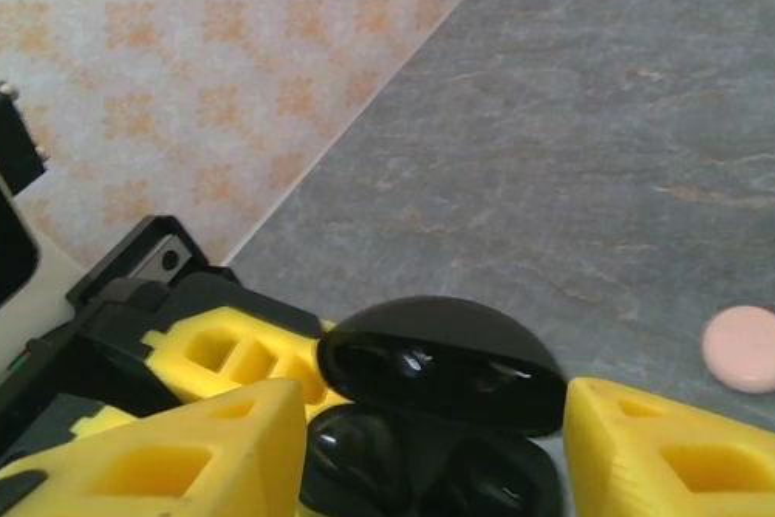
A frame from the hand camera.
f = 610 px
Picture this frame reflected across its horizontal center line. On which side of the pink disc, left or right, does the rounded black lid land?
[A] right
[B] left
B
Held up as a printed transparency and seen from its reverse side, which side of the black earbud at pixel [356, 449] would the pink disc be on, left or right?
[A] left
[B] right
A
If a depth cutoff kept only the closer of the rounded black lid and the pink disc, would the rounded black lid be cut out?
[A] no
[B] yes
A
